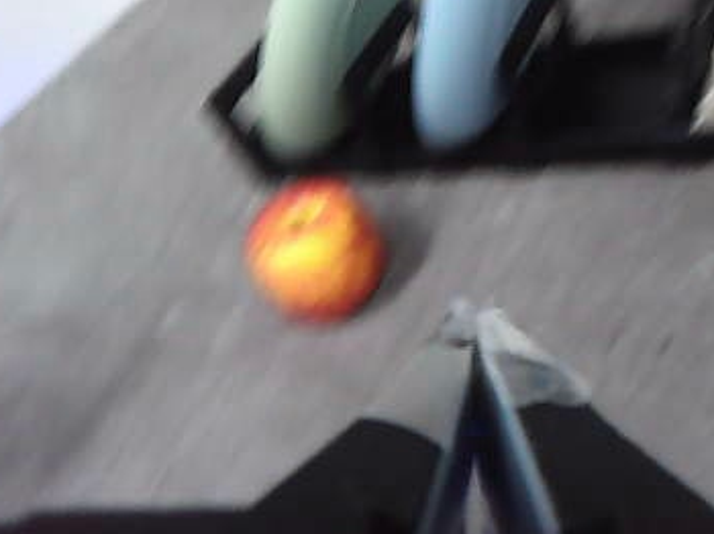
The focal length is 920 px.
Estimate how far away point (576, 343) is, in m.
0.427
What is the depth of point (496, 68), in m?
0.510
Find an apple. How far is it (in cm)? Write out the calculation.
Location: (313, 249)
Edges: (268, 202), (366, 300)
Apparent size = sqrt((366 - 268)**2 + (300 - 202)**2) = 139 px
Real size ~ 7.5 cm
Distance = focal length * real size / apparent size = 920 * 7.5 / 139 = 49.6 cm
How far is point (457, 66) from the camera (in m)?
0.476
